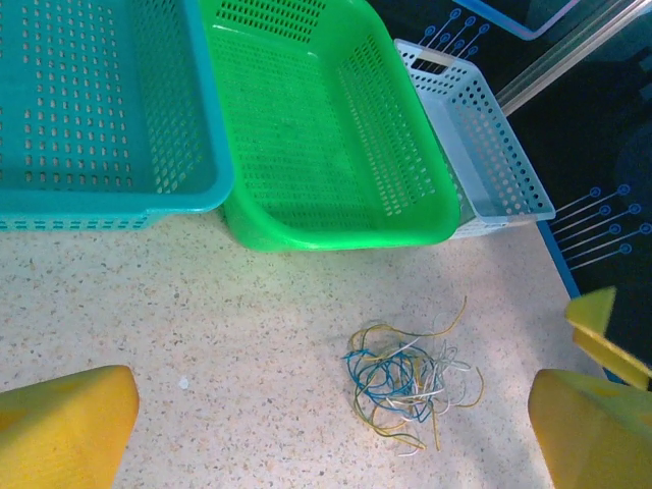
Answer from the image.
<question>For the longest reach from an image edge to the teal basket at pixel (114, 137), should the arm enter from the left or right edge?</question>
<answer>Right</answer>
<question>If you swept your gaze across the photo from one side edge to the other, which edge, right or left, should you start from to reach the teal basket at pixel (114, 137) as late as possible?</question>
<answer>Right</answer>
